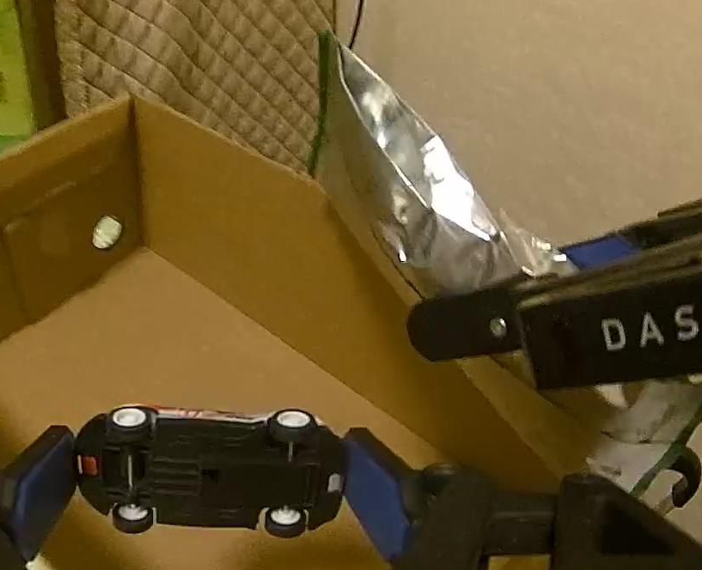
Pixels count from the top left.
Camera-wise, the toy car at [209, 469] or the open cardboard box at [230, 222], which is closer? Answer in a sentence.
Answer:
Looking at the toy car at [209, 469] and the open cardboard box at [230, 222], the camera sits closer to the toy car.
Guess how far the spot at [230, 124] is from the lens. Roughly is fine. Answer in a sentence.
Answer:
The spot at [230, 124] lies at roughly 30 in from the camera.
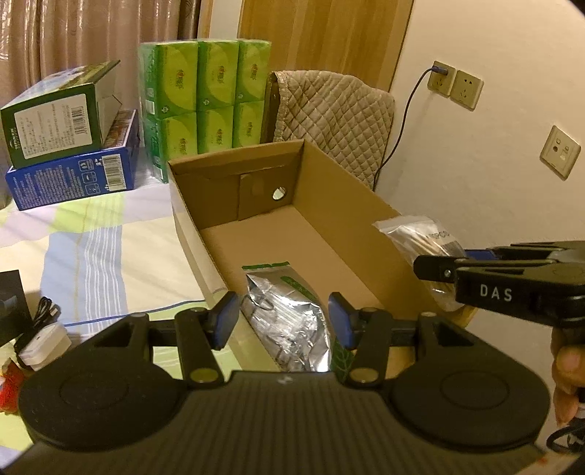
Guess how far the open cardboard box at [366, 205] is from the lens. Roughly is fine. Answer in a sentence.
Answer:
The open cardboard box at [366, 205] lies at roughly 13 in from the camera.
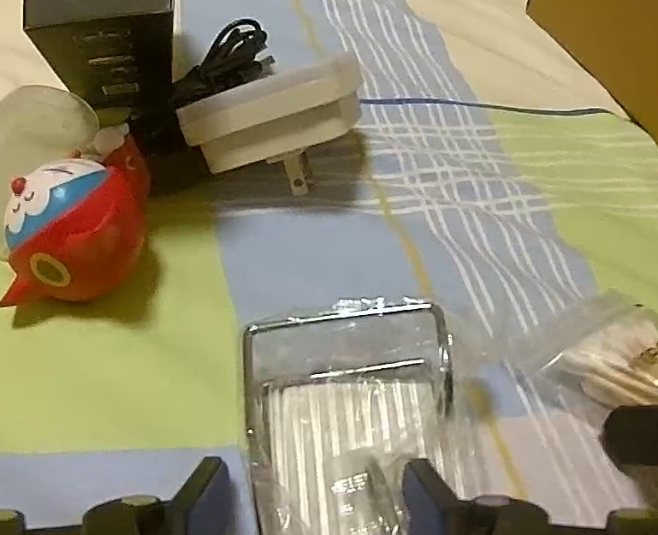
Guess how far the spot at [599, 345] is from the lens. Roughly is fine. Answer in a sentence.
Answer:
The spot at [599, 345] lies at roughly 8 in from the camera.
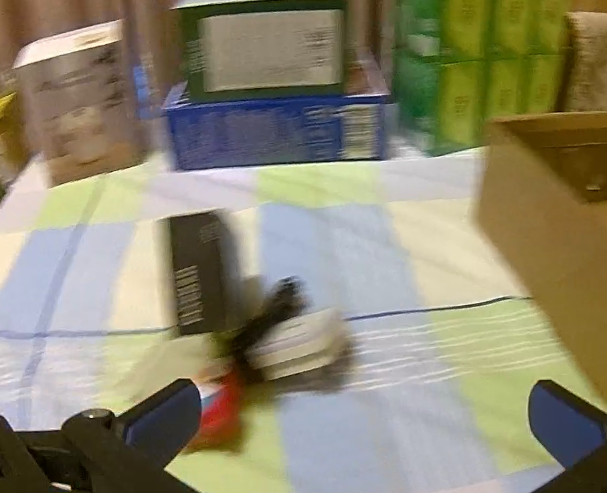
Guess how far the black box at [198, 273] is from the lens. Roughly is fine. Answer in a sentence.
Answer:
The black box at [198, 273] lies at roughly 13 in from the camera.
